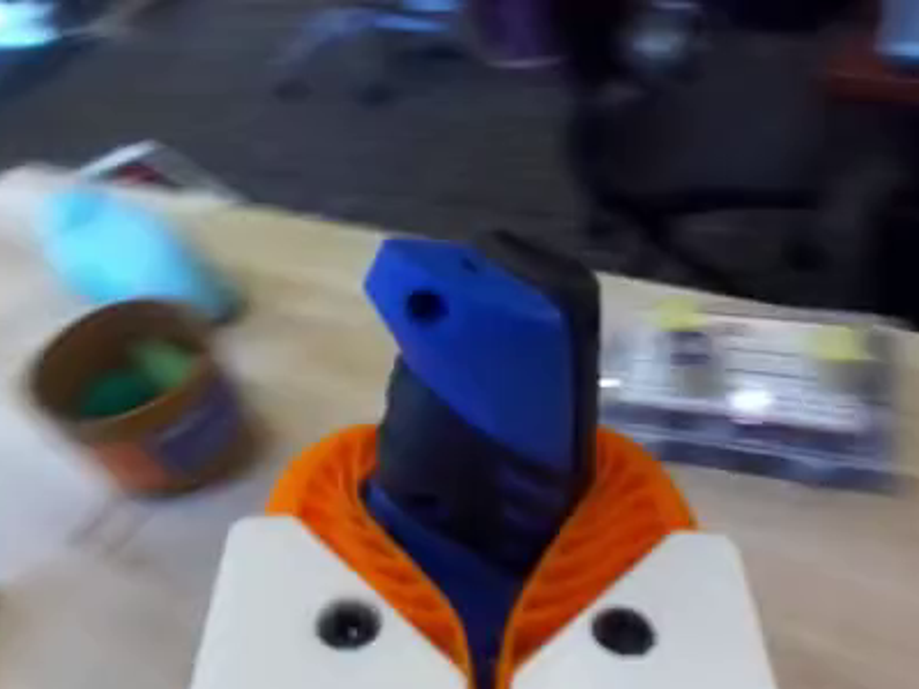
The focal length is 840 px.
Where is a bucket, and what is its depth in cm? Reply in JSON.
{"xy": [164, 445], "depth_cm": 59.5}
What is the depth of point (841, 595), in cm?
50.9
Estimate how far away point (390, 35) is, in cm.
347.2
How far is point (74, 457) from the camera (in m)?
0.72
